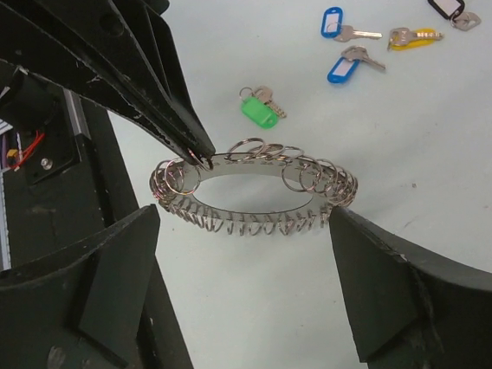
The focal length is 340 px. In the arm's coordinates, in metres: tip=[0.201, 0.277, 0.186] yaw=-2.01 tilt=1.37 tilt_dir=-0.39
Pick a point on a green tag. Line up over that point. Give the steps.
Green tag: pixel (253, 107)
Spot straight below the gripper: (293, 280)
Offset right in the picture ≈ -0.030 m
Offset up in the picture ≈ 0.184 m
Picture right, in the arm's axes = (cos(yaw), sin(yaw)) = (cos(-2.01), sin(-2.01)) = (-0.425, -0.905)
Picture up, in the arm's axes = (-sin(yaw), cos(yaw)) = (0.905, -0.425)
Move = offset right · picture right + offset up · picture up = -0.030 · (-0.425, -0.905) + 0.184 · (0.905, -0.425) = (0.179, -0.051) m
New position = tip + move = (0.201, 0.277) + (0.179, -0.051) = (0.380, 0.226) m
Distance to move = √(0.179² + (-0.051)²) = 0.186 m
Lined up to begin with (within 0.02 m)? 0.186 ≥ 0.02, so no
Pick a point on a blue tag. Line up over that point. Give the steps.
Blue tag: pixel (332, 22)
Spot straight below the gripper: (293, 280)
Offset right in the picture ≈ 0.067 m
Offset up in the picture ≈ 0.287 m
Picture right, in the arm's axes = (cos(yaw), sin(yaw)) = (cos(-2.01), sin(-2.01)) = (-0.425, -0.905)
Picture up, in the arm's axes = (-sin(yaw), cos(yaw)) = (0.905, -0.425)
Move = offset right · picture right + offset up · picture up = 0.067 · (-0.425, -0.905) + 0.287 · (0.905, -0.425) = (0.231, -0.183) m
New position = tip + move = (0.201, 0.277) + (0.231, -0.183) = (0.432, 0.094) m
Distance to move = √(0.231² + (-0.183)²) = 0.295 m
Lined up to begin with (within 0.02 m)? 0.295 ≥ 0.02, so no
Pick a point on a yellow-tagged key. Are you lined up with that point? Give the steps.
Yellow-tagged key: pixel (420, 42)
Spot straight below the gripper: (293, 280)
Offset right in the picture ≈ 0.154 m
Offset up in the picture ≈ 0.236 m
Picture right, in the arm's axes = (cos(yaw), sin(yaw)) = (cos(-2.01), sin(-2.01)) = (-0.425, -0.905)
Picture up, in the arm's axes = (-sin(yaw), cos(yaw)) = (0.905, -0.425)
Move = offset right · picture right + offset up · picture up = 0.154 · (-0.425, -0.905) + 0.236 · (0.905, -0.425) = (0.148, -0.240) m
New position = tip + move = (0.201, 0.277) + (0.148, -0.240) = (0.349, 0.037) m
Distance to move = √(0.148² + (-0.240)²) = 0.282 m
Lined up (within 0.02 m)? 0.282 ≥ 0.02, so no
